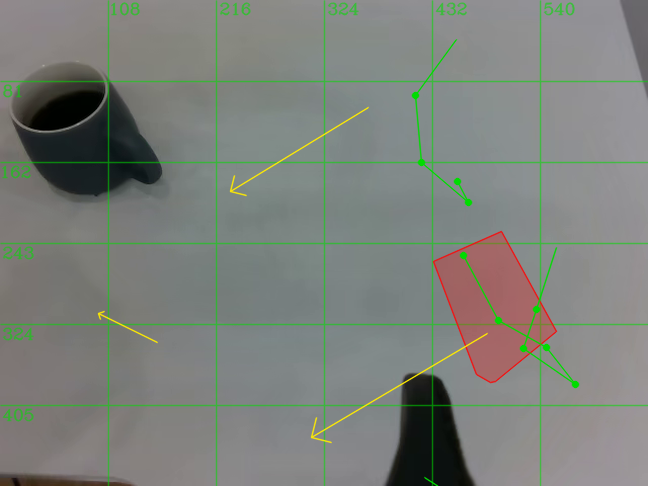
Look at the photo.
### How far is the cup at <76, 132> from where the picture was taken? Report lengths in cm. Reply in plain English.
Roughly 49.4 cm.

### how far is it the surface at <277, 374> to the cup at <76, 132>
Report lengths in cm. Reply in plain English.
Estimated: 25.0 cm.

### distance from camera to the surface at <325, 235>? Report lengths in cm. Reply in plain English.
The depth is 54.8 cm.

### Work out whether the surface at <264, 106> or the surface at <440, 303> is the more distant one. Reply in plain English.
Probably the surface at <264, 106>.

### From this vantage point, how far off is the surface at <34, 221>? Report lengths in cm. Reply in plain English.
I'd estimate 55.2 cm.

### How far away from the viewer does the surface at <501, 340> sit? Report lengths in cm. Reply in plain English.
I'd say 50.1 cm.

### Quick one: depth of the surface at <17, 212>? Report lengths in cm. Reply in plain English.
The camera is 55.6 cm from the surface at <17, 212>.

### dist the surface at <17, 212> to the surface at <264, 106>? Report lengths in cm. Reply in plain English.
About 25.0 cm, straight-line.

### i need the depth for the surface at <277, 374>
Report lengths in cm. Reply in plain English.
That's 48.5 cm.

